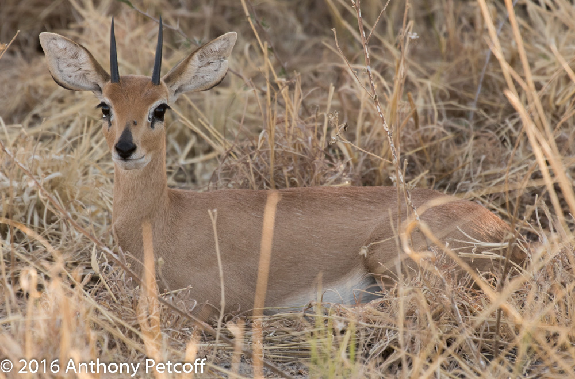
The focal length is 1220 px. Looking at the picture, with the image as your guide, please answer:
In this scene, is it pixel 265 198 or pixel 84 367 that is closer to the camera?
pixel 84 367

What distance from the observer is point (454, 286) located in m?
6.91

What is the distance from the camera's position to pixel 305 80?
15.1 meters

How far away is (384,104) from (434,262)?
21.0ft

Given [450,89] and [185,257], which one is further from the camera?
[450,89]

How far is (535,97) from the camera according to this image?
553cm

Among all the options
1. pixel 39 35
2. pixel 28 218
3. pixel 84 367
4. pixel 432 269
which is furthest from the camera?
pixel 28 218

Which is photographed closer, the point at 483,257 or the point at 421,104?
the point at 483,257

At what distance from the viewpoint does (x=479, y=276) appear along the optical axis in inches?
287

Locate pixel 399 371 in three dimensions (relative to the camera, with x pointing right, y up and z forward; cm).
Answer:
(59, -95, 637)

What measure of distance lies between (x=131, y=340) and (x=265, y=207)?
2377mm

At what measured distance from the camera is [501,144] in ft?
39.5

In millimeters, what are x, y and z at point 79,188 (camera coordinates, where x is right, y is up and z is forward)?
(-1747, 10, 10211)

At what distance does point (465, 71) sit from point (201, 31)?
5233 millimetres

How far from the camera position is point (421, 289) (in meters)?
6.79

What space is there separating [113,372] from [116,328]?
0.58 metres

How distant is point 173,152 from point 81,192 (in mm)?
2848

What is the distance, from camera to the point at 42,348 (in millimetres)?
5297

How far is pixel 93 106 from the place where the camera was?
1301 cm

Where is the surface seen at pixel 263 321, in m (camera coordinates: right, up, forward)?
(-0.15, -0.83, 7.67)

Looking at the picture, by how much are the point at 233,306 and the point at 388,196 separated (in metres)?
1.35

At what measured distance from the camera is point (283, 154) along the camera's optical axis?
1018cm

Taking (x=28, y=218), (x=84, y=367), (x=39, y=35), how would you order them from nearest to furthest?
1. (x=84, y=367)
2. (x=39, y=35)
3. (x=28, y=218)
